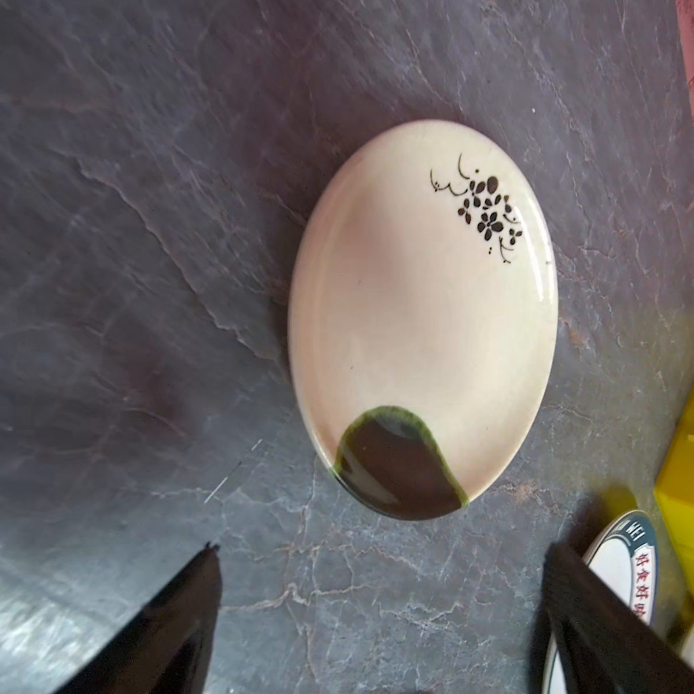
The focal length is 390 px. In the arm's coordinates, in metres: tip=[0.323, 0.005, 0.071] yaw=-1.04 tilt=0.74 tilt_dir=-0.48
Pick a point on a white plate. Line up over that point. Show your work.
White plate: at (423, 287)
Going straight down, the gripper lands at: (281, 476)
Offset right in the picture ≈ 0.063 m
Offset up in the picture ≈ 0.065 m
Picture right, in the arm's axes = (cos(yaw), sin(yaw)) = (cos(-1.04), sin(-1.04)) = (0.506, -0.862)
Picture up, in the arm's axes = (-sin(yaw), cos(yaw)) = (0.862, 0.506)
Move = offset right * picture right + offset up * picture up = 0.063 * (0.506, -0.862) + 0.065 * (0.862, 0.506) = (0.088, -0.021) m
Goal = tip + move = (0.323, 0.005) + (0.088, -0.021) = (0.411, -0.016) m
Distance to move = sqrt(0.088^2 + (-0.021)^2) = 0.090 m
Already lined up (within 0.02 m)? 0.090 >= 0.02, so no
